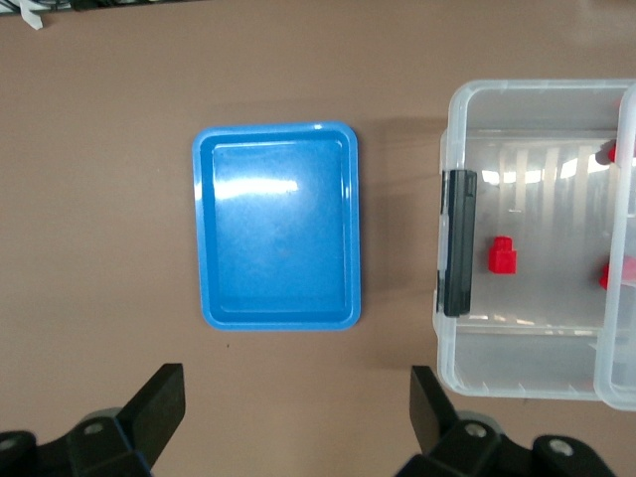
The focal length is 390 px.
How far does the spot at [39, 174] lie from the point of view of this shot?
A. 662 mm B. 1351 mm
A. 662 mm
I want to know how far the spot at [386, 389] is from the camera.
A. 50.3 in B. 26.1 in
B. 26.1 in
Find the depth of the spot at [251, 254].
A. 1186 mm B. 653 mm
B. 653 mm
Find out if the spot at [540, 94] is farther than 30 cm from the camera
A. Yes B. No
A. Yes
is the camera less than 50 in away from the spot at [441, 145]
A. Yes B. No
A. Yes
